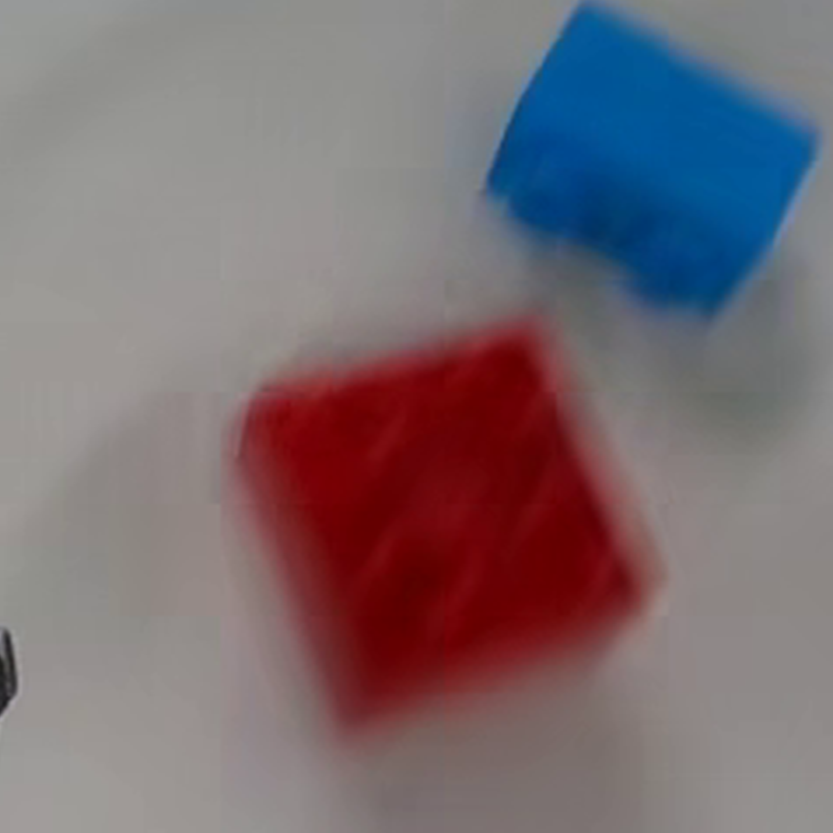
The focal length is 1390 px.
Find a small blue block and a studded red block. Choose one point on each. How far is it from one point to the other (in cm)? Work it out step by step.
Small blue block: at (642, 159), depth ≈ 15.4 cm
Studded red block: at (456, 544), depth ≈ 13.2 cm
Offset in the image plane ≈ 4.8 cm
Depth offset = 15.4 − 13.2 = 2.2 cm
Straight-line distance = √(offset in the image plane² + depth offset²) = √(4.8² + 2.2²) = 5.3 cm
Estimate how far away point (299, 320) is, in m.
0.152
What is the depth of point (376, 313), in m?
0.154
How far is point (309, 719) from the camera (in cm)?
13.7
